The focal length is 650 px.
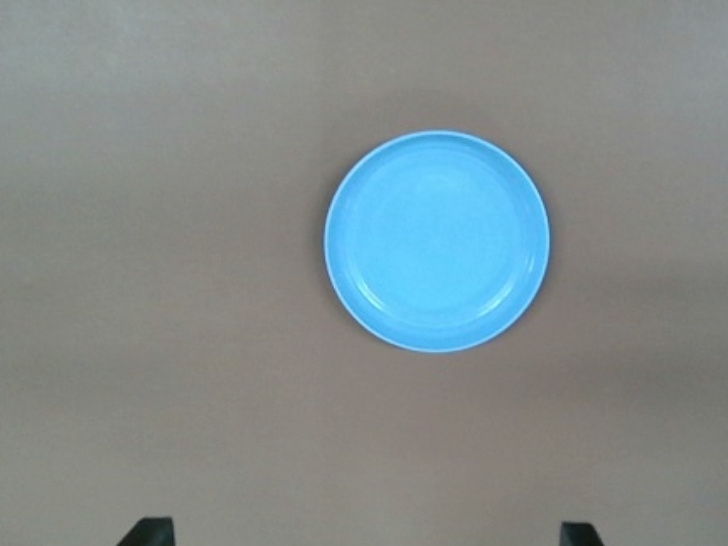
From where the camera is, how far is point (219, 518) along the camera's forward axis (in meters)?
0.676

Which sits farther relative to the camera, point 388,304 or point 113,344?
point 113,344

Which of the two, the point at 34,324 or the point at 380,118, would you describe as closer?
the point at 380,118

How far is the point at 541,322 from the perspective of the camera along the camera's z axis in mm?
602

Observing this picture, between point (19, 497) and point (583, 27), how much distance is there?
70.9 centimetres

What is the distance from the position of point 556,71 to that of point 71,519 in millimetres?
649

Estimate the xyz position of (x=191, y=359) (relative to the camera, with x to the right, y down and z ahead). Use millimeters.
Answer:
(-165, 84, 638)

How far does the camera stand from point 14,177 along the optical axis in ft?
2.007

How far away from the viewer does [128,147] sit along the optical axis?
597 mm

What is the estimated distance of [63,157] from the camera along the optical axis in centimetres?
60.4

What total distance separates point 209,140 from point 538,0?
0.306 metres

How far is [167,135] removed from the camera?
0.592m

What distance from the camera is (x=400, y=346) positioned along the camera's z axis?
59.5cm

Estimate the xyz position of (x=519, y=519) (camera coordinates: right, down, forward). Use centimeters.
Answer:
(16.1, 25.5, 65.1)

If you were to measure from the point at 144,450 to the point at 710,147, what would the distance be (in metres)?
0.610

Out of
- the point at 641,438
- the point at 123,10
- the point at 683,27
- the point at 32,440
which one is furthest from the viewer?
the point at 32,440

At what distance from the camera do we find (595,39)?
0.544 m

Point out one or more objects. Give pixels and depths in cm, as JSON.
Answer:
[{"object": "plate", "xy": [437, 241], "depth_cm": 58.7}]
